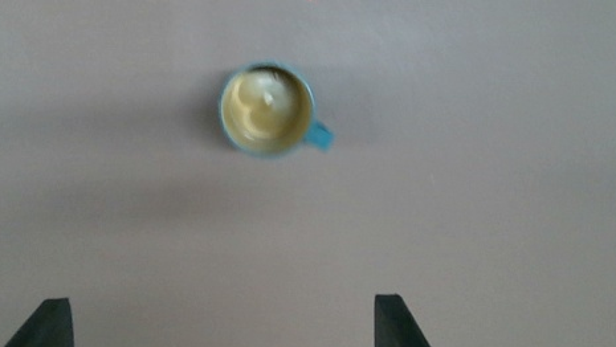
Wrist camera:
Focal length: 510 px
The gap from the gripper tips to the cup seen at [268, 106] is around 37 centimetres.
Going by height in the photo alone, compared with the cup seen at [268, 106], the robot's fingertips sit lower.
